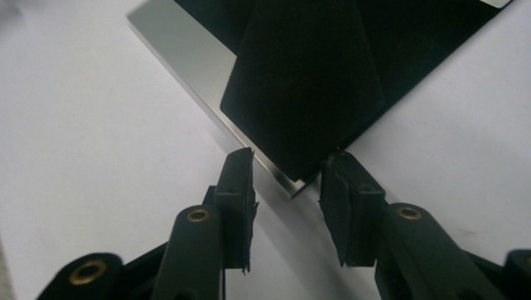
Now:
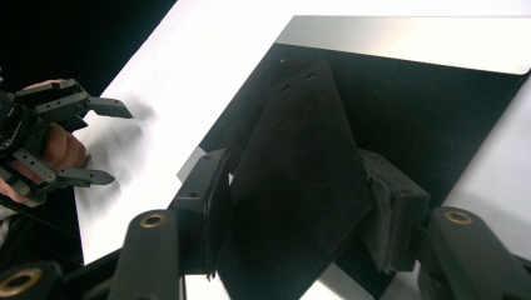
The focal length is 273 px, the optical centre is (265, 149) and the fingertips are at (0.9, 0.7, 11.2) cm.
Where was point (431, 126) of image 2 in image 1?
[418, 30]
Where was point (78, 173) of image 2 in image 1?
out of view
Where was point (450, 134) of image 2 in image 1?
[431, 38]
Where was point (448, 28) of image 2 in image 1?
out of view
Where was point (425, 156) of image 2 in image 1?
[407, 52]
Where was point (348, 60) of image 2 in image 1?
out of view
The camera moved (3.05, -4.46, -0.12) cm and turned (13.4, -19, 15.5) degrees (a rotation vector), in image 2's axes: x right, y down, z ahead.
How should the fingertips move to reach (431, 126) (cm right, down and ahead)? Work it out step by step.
Same point in image 1: (418, 30)
Lens distortion: small
With the camera's turn undone = (418, 30) rotated by (-13.4, 19, -15.5) degrees = (503, 26)
Shift in y = 26 - 126 = -100 px
Pixels from centre = 26 - 149 = -123 px
Depth = (focal length * move down - pixels from centre * move ahead) / shift = (273 * (-4.46) - (-123) * (-0.12)) / (-100) = (-1217.58 - 14.76) / (-100) = -1232.34 / (-100) = 12.3 cm
Right of the camera = (x - centre x) * depth / focal length = (431 - 265) * 12.3 / 273 = 7.5 cm
Down from the camera = (y - centre y) * depth / focal length = (126 - 149) * 12.3 / 273 = -1.0 cm
From the fingertips = (right, down, depth) - fingertips = (7.5, -1.0, 12.3) - (0.9, 0.7, 11.2) = (6.6, -1.7, 1.1) cm
If I closed now, would that point be between the fingertips? no
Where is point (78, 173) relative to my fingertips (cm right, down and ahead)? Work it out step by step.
Same point in image 1: out of view, so can't triangulate
Depth by eye ≈ 24.5 cm
Right of the camera = (x - centre x) * depth / focal length = (78 - 265) * 24.5 / 273 = -16.8 cm
Down from the camera = (y - centre y) * depth / focal length = (173 - 149) * 24.5 / 273 = 2.2 cm
From the fingertips = (right, down, depth) - fingertips = (-16.8, 2.2, 24.5) - (0.9, 0.7, 11.2) = (-17.7, 1.5, 13.3) cm
If I closed now, would that point be between the fingertips? no
